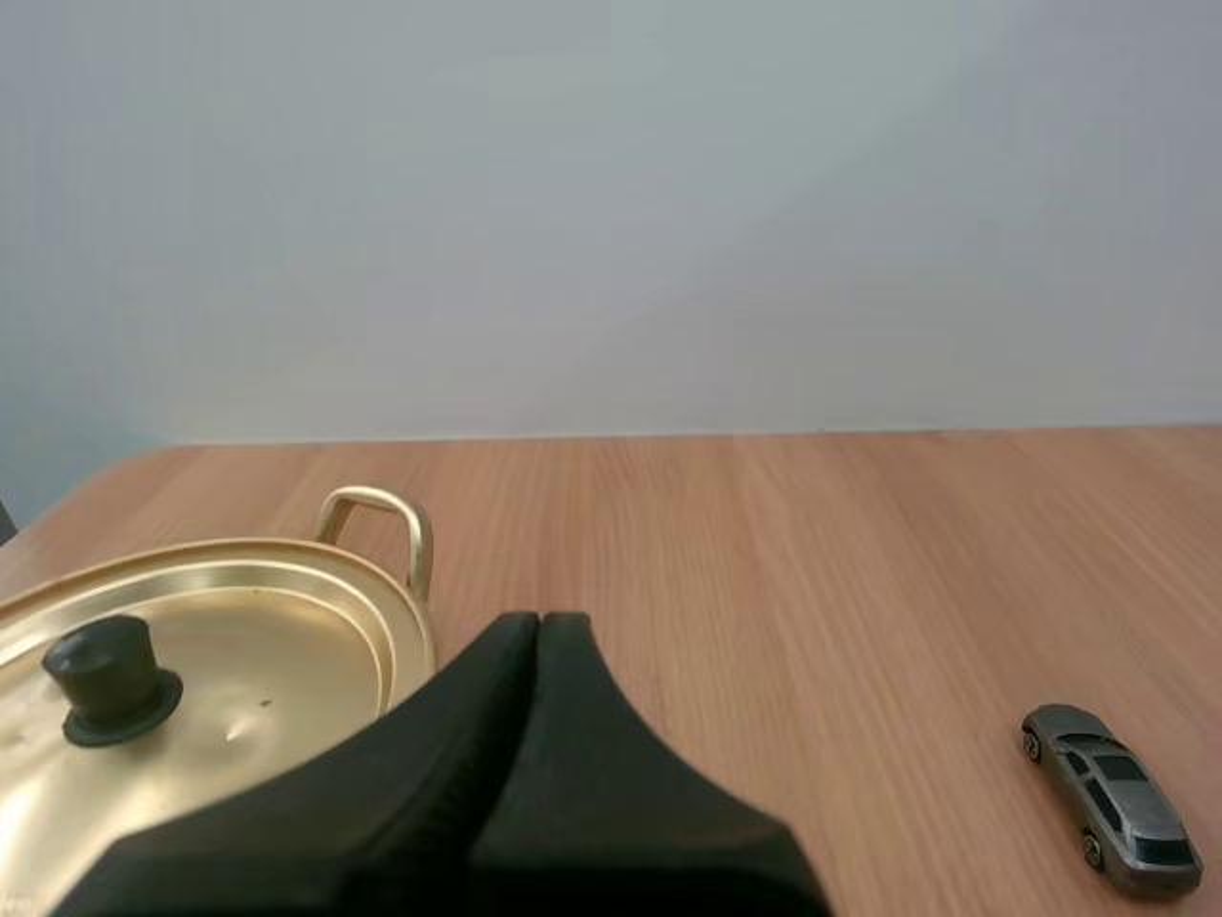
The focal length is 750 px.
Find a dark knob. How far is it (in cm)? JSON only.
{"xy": [111, 681], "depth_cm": 18.9}
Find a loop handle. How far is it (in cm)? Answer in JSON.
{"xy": [380, 526], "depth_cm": 41.4}
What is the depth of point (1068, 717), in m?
0.265
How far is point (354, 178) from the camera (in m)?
0.427
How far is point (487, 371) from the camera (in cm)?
48.9
